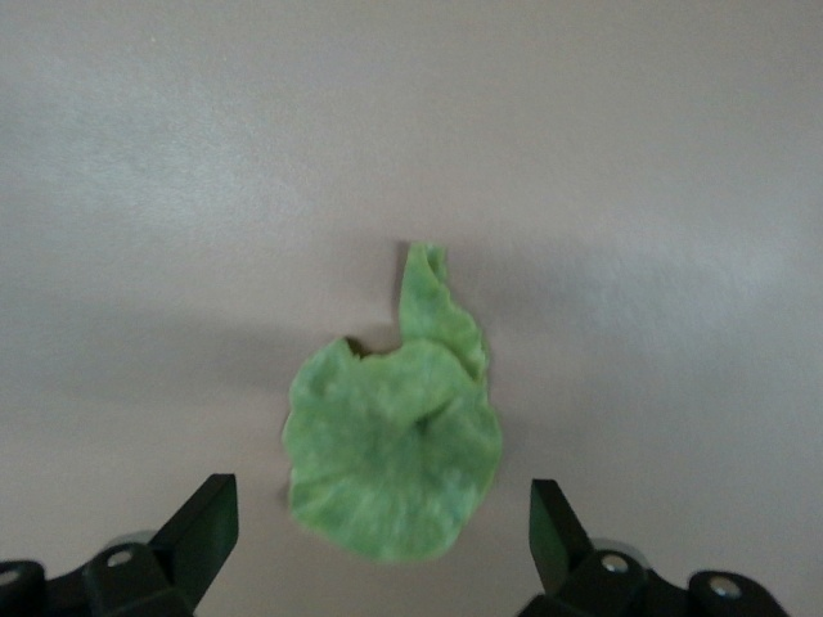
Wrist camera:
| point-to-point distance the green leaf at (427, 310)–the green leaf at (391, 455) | 0.074 metres |
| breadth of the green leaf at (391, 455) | 0.102 metres |
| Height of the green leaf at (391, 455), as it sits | 0.020 metres |
